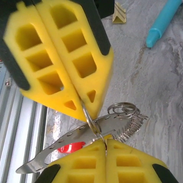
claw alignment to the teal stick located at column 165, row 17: 0.142 m right and 0.082 m up
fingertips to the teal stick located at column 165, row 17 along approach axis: 0.316 m
